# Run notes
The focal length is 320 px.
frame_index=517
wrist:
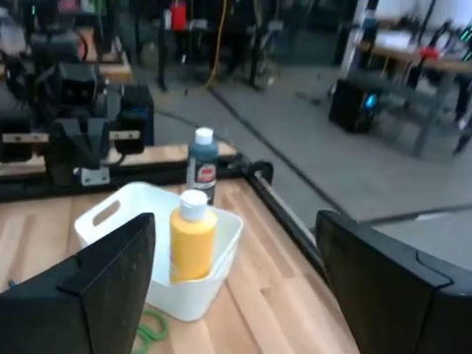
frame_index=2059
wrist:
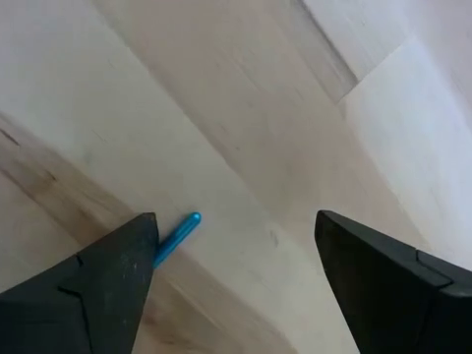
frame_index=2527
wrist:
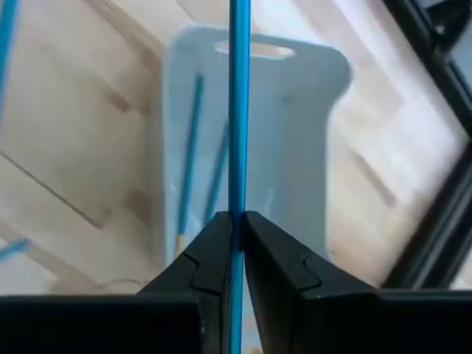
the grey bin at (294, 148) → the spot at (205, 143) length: 0.08 m
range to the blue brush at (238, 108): 0.10 m
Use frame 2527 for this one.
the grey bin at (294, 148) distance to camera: 0.30 m
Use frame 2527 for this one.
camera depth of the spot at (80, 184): 0.23 m
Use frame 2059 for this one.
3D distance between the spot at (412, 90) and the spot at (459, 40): 0.03 m
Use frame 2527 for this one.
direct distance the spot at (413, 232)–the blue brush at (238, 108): 0.37 m
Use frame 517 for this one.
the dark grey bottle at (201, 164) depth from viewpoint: 0.51 m
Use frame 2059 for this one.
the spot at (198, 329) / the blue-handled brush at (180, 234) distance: 0.04 m
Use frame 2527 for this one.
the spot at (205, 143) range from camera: 0.27 m
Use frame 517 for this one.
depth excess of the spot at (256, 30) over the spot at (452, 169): 1.47 m
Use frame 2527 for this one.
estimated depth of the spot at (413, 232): 0.39 m
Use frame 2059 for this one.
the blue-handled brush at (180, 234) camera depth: 0.11 m
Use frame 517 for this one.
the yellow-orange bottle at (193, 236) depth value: 0.32 m
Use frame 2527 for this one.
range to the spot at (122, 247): 0.25 m
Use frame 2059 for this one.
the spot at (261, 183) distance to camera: 0.11 m
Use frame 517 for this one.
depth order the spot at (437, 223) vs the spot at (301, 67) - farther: the spot at (301, 67)
